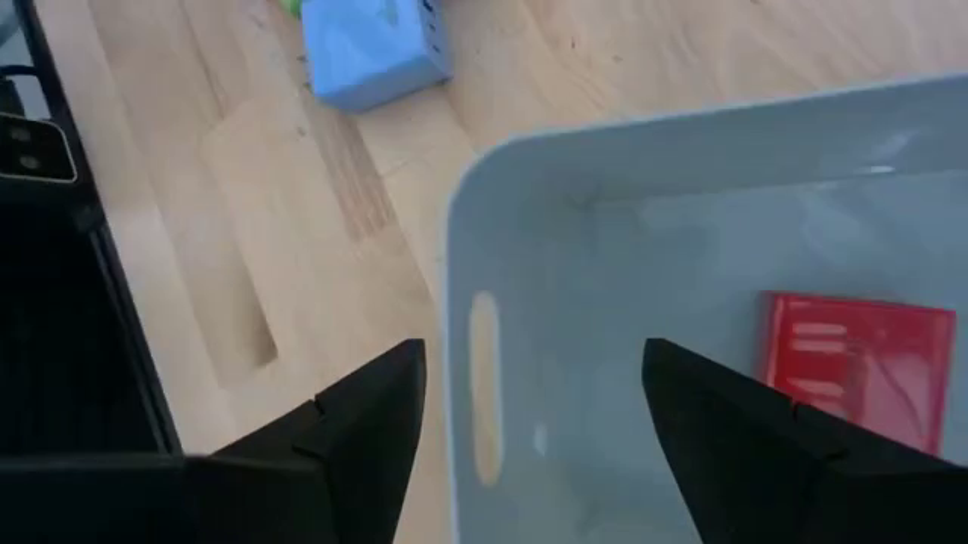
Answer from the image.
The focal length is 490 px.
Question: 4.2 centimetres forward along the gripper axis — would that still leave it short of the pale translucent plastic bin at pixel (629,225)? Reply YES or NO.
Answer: YES

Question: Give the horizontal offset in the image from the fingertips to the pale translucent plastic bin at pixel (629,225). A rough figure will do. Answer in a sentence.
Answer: The arm's lateral step to align the jaws with the pale translucent plastic bin at pixel (629,225) is 0.05 metres right.

